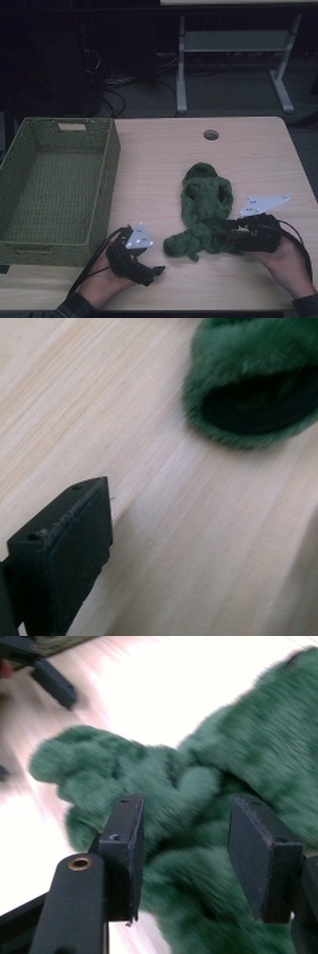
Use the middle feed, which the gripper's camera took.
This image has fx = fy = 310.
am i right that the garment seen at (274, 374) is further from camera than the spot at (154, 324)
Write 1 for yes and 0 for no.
0
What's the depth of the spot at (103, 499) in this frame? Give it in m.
Roughly 0.086 m from the viewpoint.
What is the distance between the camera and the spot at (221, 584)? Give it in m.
0.097 m from the camera.
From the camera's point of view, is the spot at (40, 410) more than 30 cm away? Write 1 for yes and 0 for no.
0
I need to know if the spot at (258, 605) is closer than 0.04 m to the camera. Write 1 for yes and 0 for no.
0
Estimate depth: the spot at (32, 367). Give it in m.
Looks like 0.144 m.
